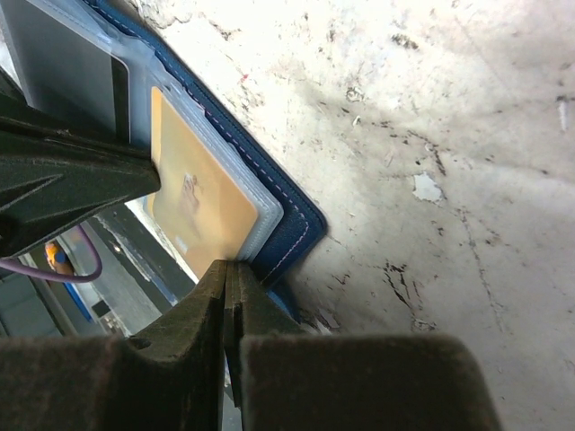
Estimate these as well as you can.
Taken left-right from the claw, the gold card at 200,208 is located 1.1 cm to the left.
The gold card at 200,208 lies ahead of the gripper tips, along the gripper axis, by 1.3 cm.
